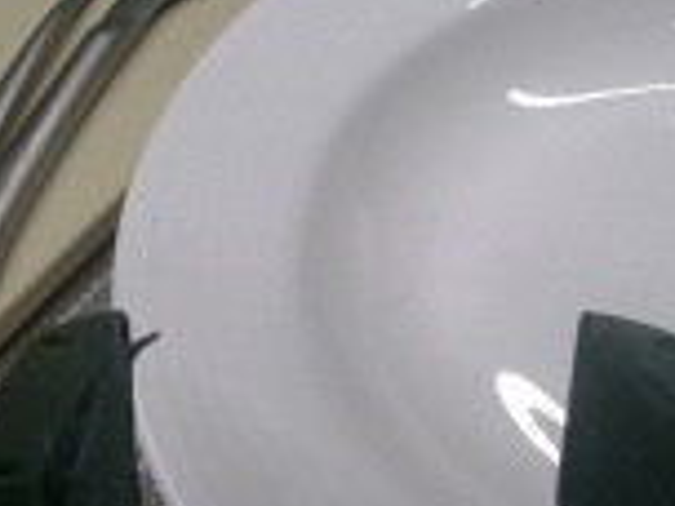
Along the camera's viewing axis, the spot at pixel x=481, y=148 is 8 inches out.
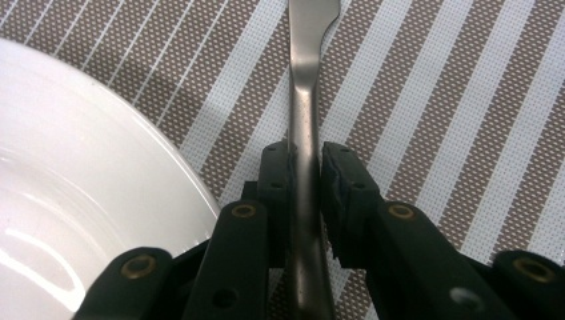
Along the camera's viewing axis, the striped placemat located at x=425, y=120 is 5 inches out.
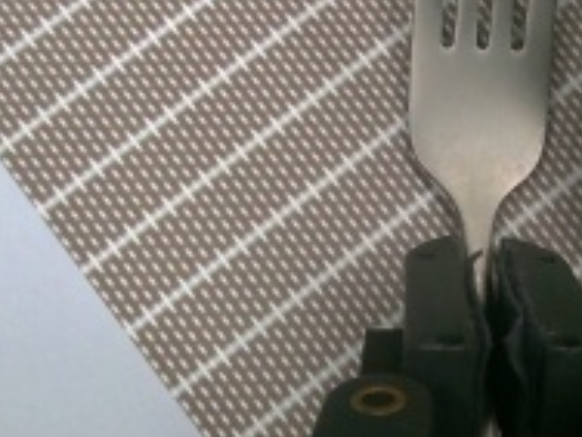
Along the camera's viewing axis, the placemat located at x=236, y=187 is 5 inches out.
